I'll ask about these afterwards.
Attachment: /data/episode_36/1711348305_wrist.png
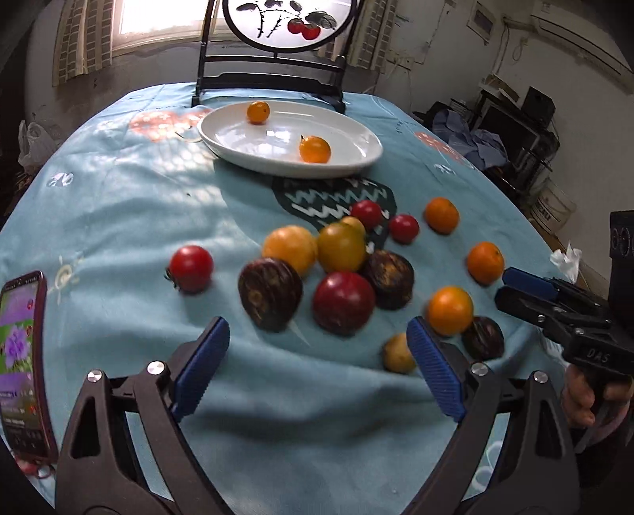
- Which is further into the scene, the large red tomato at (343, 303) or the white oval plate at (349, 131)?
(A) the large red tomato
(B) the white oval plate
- (B)
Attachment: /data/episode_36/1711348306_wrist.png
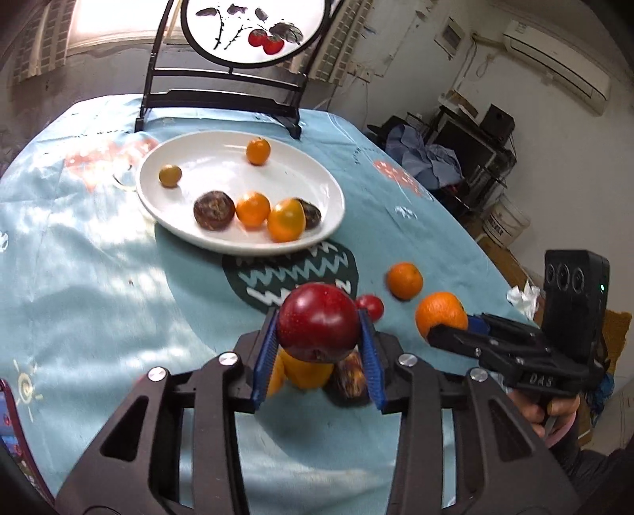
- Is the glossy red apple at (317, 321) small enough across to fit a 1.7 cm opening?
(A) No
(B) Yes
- (A)
